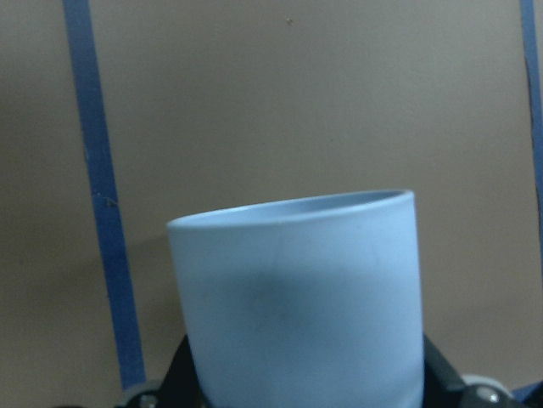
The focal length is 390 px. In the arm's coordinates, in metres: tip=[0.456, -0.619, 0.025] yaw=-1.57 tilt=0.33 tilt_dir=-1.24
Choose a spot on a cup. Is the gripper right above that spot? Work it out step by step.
Cup: pixel (300, 289)
Where the gripper would land: (281, 328)
Error right in the picture ≈ -0.025 m, ignoring height (the point only appears right of the landing spot because of the viewpoint)
Error up in the picture ≈ 0.038 m
Picture right, in the arm's axes = (cos(yaw), sin(yaw)) = (cos(-1.57), sin(-1.57)) = (0.001, -1.000)
Picture up, in the arm's axes = (-sin(yaw), cos(yaw)) = (1.000, 0.001)
Move = error right · picture right + error up · picture up = -0.025 · (0.001, -1.000) + 0.038 · (1.000, 0.001) = (0.038, 0.025) m
Target = tip + move = (0.456, -0.619) + (0.038, 0.025) = (0.494, -0.594) m
Length of the move = √(0.038² + 0.025²) = 0.045 m
Lined up (within 0.02 m)? 0.045 ≥ 0.02, so no
